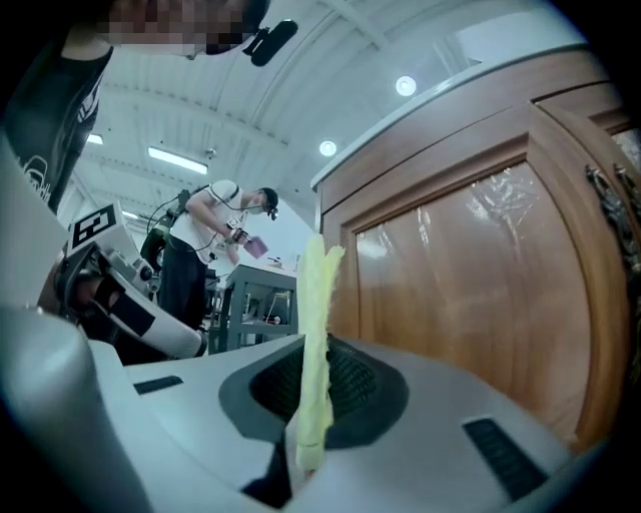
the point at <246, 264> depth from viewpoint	0.75m.
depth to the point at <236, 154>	2.10m.
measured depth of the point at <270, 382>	0.06m.
